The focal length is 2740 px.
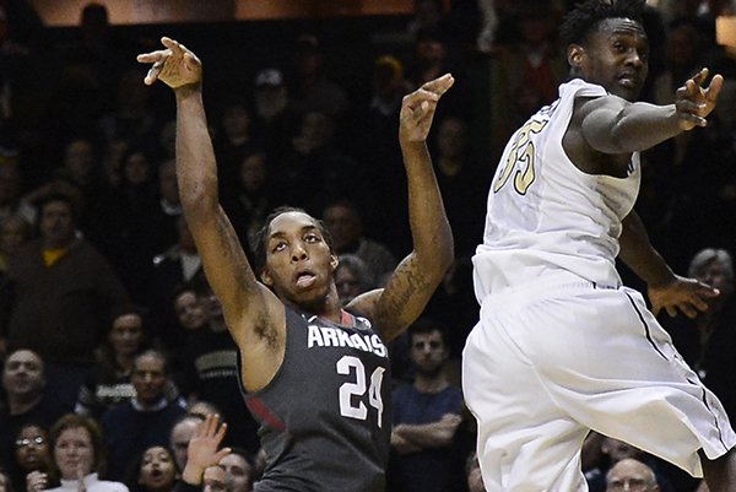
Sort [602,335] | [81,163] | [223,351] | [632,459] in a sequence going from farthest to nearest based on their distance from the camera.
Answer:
[81,163], [223,351], [632,459], [602,335]

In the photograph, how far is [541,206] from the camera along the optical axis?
8733 mm

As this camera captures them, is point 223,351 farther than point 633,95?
Yes

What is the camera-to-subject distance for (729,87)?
16736mm

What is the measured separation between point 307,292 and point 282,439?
57 centimetres

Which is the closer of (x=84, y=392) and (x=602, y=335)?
(x=602, y=335)

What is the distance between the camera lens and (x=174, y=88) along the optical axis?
348 inches

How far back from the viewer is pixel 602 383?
8557 millimetres

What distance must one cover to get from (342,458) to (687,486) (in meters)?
5.65

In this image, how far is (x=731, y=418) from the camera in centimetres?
1419

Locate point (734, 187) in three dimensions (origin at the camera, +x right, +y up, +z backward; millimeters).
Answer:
(2169, 349, -16225)

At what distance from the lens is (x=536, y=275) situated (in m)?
8.73

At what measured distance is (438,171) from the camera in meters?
17.3

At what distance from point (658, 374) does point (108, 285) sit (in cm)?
893

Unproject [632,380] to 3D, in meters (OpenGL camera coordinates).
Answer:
(0.83, -0.42, -8.57)

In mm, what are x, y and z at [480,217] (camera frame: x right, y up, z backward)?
(698, 175, -17028)

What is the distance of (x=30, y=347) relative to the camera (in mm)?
16809

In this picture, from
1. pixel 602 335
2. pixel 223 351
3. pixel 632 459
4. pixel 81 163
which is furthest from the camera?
pixel 81 163

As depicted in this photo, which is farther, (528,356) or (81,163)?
(81,163)

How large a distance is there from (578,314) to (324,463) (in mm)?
931

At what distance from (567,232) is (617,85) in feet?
1.67

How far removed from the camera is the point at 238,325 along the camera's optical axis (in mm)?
8752

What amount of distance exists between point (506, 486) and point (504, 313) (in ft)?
1.83
